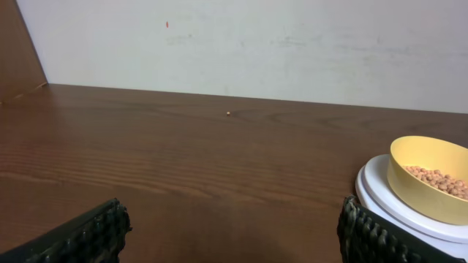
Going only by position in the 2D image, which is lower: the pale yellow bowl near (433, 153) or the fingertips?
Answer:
The fingertips.
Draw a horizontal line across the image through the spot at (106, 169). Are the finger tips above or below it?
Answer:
Below.
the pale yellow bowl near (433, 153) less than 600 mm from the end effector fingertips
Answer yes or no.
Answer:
yes
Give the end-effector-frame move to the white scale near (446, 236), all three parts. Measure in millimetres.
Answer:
219 mm right, 132 mm down and 101 mm forward.
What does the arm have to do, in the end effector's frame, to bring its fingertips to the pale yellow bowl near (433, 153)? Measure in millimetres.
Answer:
262 mm right, 91 mm down and 197 mm forward.
